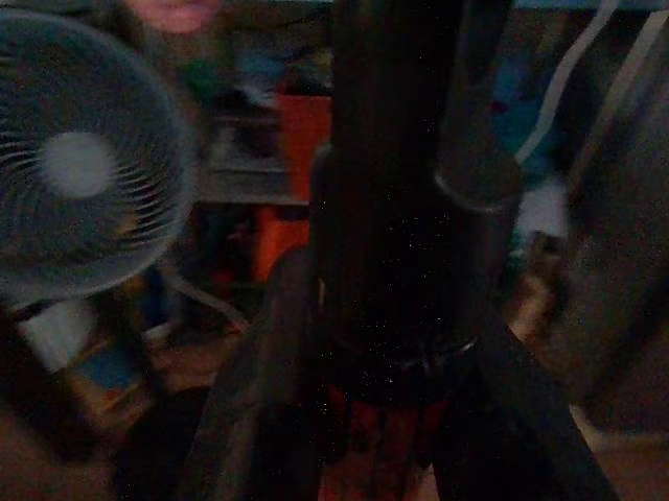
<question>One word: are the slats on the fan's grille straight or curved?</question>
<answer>Curved</answer>
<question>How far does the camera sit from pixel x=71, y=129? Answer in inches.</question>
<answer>Looks like 15.7 inches.</answer>
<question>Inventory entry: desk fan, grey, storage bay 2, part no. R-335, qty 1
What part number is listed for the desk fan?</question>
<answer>The desk fan's part number is R-335.</answer>
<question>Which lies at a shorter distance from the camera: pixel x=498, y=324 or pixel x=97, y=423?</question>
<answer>That's pixel x=498, y=324.</answer>
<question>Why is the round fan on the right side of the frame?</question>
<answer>The fan is actually on the left side of the frame.</answer>
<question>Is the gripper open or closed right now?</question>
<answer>Can't tell, too dark</answer>
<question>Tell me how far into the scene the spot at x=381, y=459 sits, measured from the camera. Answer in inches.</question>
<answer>2.7 inches, roughly.</answer>
